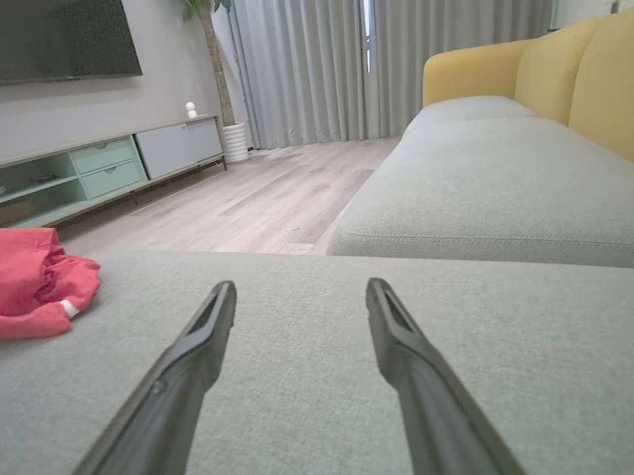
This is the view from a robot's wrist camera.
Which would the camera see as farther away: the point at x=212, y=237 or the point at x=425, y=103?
point at x=425, y=103
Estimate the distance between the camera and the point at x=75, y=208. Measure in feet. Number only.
5.9
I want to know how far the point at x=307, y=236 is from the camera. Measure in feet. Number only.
4.6
